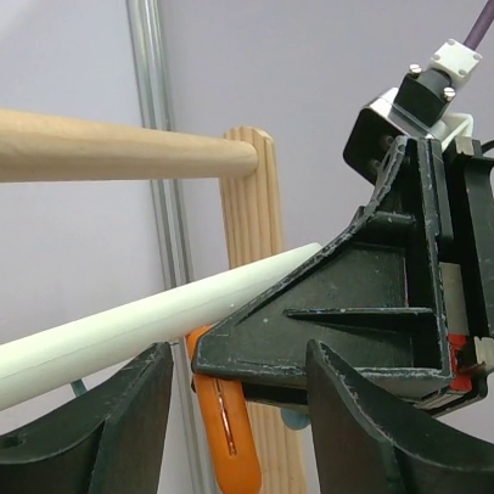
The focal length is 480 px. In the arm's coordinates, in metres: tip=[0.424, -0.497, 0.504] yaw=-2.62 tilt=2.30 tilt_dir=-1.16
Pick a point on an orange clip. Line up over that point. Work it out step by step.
Orange clip: at (220, 396)
Going straight down, the gripper lands at: (249, 447)
Offset right in the picture ≈ -0.008 m
Offset up in the picture ≈ 0.008 m
Picture right, in the arm's axes = (cos(yaw), sin(yaw)) = (cos(-2.62), sin(-2.62)) = (-0.867, -0.498)
Picture up, in the arm's axes = (-sin(yaw), cos(yaw)) = (0.498, -0.867)
Move = offset right · picture right + offset up · picture up = -0.008 · (-0.867, -0.498) + 0.008 · (0.498, -0.867) = (0.011, -0.003) m
New position = tip + move = (0.424, -0.497) + (0.011, -0.003) = (0.435, -0.500) m
Distance to move = √(0.011² + (-0.003)²) = 0.011 m
Lined up to begin with (within 0.02 m)? 0.011 < 0.02, so yes
